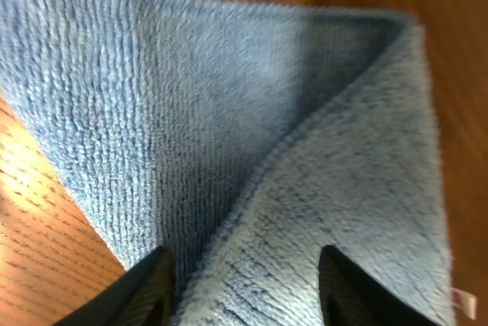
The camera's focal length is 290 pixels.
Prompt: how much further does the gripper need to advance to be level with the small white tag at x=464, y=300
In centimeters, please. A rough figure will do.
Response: 6

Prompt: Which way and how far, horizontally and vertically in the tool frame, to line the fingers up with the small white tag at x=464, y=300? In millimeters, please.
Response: 138 right; 82 down

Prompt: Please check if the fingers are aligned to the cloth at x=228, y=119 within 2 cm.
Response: No.

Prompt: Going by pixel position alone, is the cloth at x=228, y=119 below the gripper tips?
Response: No.

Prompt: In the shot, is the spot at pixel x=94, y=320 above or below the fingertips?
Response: Below.

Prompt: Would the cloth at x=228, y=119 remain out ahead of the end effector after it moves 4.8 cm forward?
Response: No.

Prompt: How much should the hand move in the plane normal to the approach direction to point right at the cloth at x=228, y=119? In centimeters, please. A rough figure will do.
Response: 1 left; 4 up

